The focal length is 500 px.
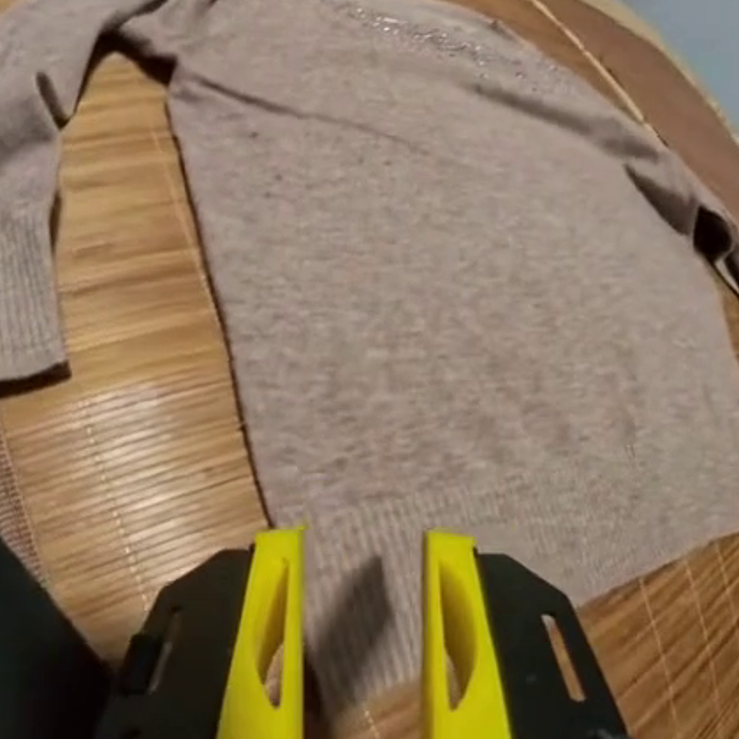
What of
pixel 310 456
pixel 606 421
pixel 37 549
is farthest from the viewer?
pixel 606 421

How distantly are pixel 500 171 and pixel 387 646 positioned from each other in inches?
16.37

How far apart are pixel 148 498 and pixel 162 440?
0.101 ft

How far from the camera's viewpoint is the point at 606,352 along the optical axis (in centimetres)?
41.0

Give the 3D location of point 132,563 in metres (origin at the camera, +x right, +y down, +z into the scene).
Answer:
(-0.113, 0.085, 0.205)

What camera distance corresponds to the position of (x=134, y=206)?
0.291m

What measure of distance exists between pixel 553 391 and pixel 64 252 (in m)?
0.334

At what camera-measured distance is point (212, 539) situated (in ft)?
0.736

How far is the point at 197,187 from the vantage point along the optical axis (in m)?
0.308

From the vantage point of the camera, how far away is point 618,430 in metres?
0.378

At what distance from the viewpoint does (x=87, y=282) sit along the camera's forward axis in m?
0.258

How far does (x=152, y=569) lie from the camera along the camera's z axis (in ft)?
0.679

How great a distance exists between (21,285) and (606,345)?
16.64 inches

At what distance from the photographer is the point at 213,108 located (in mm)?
345

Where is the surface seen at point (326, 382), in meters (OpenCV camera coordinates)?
(-0.024, 0.007, 0.285)

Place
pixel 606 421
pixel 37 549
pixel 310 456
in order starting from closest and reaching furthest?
pixel 37 549
pixel 310 456
pixel 606 421

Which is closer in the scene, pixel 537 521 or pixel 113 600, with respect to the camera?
pixel 113 600

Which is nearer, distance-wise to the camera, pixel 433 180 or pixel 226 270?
pixel 226 270

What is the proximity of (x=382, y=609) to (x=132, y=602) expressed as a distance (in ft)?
0.427

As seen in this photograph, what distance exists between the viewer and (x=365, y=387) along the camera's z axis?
0.294 metres

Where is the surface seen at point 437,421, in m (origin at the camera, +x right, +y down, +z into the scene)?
(0.041, 0.031, 0.305)

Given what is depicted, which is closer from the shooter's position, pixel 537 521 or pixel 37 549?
pixel 37 549

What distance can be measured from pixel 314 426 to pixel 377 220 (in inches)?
6.55
